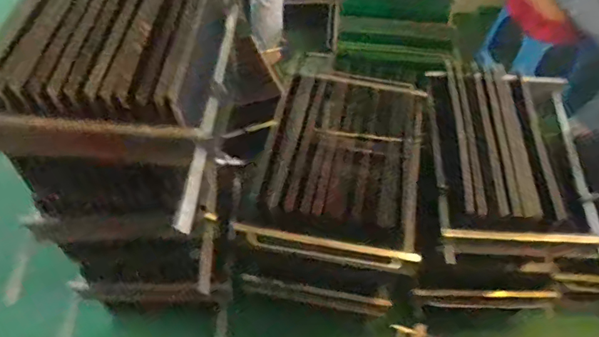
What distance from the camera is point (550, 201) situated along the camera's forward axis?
1067mm

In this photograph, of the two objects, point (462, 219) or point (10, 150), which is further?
point (462, 219)

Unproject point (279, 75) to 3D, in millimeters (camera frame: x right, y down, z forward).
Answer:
(-70, -343, 1798)

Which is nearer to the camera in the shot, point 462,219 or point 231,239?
point 462,219

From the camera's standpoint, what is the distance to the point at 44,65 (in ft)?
2.703

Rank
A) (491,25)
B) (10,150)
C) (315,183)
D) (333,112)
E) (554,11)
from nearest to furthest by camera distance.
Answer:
(10,150), (315,183), (333,112), (554,11), (491,25)

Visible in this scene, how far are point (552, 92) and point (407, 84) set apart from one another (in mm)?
493

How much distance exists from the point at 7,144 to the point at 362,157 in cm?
68.2

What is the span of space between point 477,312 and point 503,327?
104 millimetres

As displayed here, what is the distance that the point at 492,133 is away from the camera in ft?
3.741

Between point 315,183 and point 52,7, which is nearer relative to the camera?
point 52,7

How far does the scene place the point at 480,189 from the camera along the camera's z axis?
1079mm

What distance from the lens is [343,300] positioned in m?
1.351

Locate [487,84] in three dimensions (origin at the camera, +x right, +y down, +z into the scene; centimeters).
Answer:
(50.8, -22.8, 126.4)

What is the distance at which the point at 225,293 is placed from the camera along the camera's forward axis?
4.592ft

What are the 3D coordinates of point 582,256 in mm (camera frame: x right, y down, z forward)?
(748, 233, 1195)

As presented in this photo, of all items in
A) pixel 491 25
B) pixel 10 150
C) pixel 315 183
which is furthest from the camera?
pixel 491 25

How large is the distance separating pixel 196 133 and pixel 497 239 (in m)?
0.793

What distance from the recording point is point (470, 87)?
127.4cm

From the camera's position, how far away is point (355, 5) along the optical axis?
2133 mm

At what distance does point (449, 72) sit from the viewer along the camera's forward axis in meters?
1.277

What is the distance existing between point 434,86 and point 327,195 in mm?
499

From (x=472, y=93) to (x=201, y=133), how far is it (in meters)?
0.763
